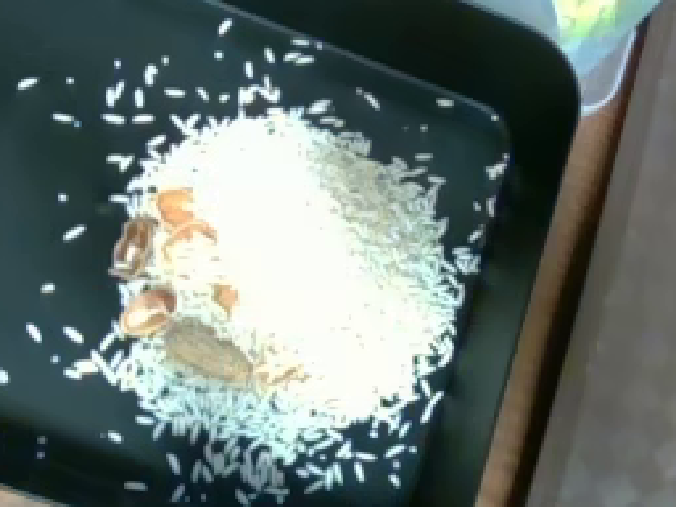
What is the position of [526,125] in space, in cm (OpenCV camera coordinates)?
(6.7, -4.5, 30.5)

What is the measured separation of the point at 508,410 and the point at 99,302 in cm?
13.8

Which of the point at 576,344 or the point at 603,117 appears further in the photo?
the point at 603,117

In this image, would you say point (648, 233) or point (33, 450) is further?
point (648, 233)

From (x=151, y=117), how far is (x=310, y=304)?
8.3 cm

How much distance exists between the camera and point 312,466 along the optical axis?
0.884ft

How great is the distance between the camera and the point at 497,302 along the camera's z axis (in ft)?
0.919

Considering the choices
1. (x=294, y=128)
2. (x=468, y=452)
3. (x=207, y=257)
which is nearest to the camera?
(x=468, y=452)

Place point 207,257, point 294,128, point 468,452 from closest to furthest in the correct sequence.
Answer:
point 468,452 → point 207,257 → point 294,128

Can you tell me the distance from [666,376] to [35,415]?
21.0cm

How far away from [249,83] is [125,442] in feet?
0.419

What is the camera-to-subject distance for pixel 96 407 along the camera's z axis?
0.266 meters

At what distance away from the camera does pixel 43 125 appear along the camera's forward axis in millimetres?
289

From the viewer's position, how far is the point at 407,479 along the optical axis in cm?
27.2

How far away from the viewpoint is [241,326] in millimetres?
274

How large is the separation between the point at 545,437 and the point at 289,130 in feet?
0.445

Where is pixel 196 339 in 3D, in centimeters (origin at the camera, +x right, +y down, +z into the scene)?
(-4.4, 2.7, 27.2)

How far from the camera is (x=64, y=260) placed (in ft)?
0.909

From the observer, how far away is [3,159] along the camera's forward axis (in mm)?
284

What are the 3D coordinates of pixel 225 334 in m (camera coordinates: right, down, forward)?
(-0.035, 0.026, 0.273)

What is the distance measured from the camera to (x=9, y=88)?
0.957 feet

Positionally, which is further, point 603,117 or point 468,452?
point 603,117

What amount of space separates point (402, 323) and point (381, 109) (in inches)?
3.08
